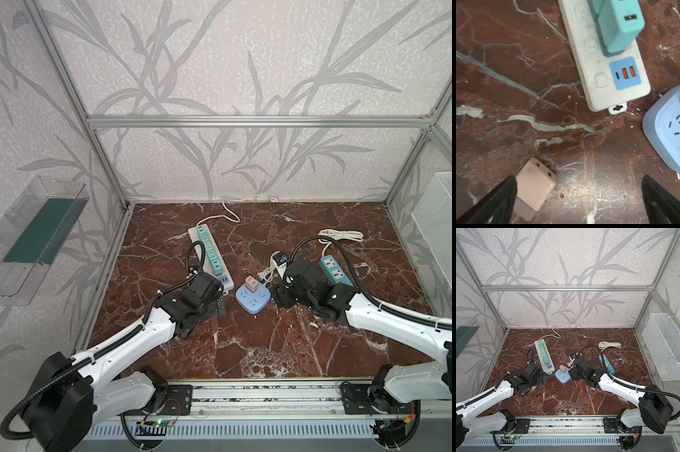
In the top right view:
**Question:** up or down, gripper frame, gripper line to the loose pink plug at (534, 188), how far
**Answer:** down 4.5cm

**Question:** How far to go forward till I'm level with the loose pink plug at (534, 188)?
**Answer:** 2.8cm

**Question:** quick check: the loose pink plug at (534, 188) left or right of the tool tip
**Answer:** left

